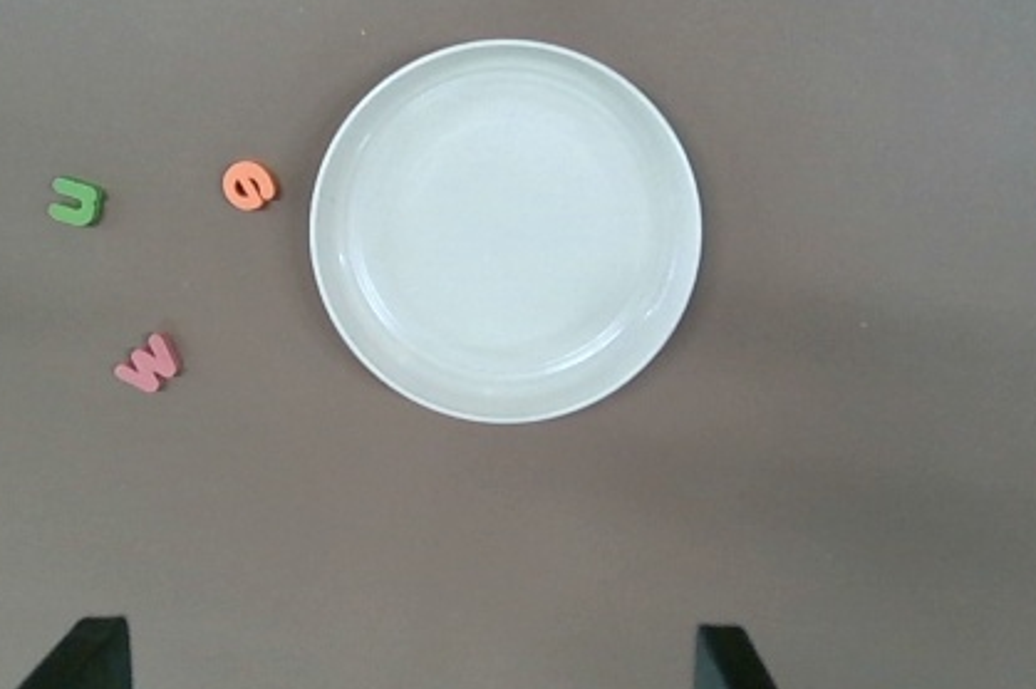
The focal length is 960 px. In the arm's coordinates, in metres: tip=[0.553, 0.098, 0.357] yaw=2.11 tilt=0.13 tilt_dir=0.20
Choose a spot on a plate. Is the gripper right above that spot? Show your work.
Plate: at (509, 236)
Going straight down, the gripper lands at: (485, 252)
Gap right in the image ≈ 0.012 m
Gap up in the image ≈ 0.009 m
Image right, in the arm's axes = (cos(yaw), sin(yaw)) = (cos(2.11), sin(2.11)) = (-0.513, 0.858)
Image up, in the arm's axes = (-sin(yaw), cos(yaw)) = (-0.858, -0.513)
Move = gap right · image right + gap up · image up = 0.012 · (-0.513, 0.858) + 0.009 · (-0.858, -0.513) = (-0.014, 0.006) m
Goal = tip + move = (0.553, 0.098) + (-0.014, 0.006) = (0.539, 0.104) m
Length of the move = √((-0.014)² + 0.006²) = 0.015 m
Lined up (within 0.02 m)? 0.015 < 0.02, so yes
